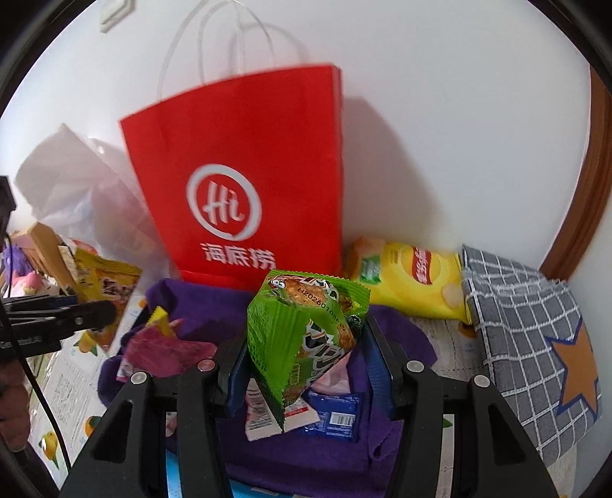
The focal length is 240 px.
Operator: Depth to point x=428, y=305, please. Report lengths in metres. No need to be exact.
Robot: about 0.26m
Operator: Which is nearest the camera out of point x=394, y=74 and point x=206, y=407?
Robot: point x=206, y=407
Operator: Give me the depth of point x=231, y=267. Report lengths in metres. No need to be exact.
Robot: about 0.27m
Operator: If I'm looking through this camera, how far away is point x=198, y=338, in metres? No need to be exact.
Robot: about 0.27m
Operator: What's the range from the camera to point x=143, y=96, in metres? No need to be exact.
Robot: about 0.22m
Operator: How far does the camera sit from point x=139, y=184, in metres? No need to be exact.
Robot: about 0.21m
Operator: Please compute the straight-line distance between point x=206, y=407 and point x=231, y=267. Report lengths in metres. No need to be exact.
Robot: about 0.23m
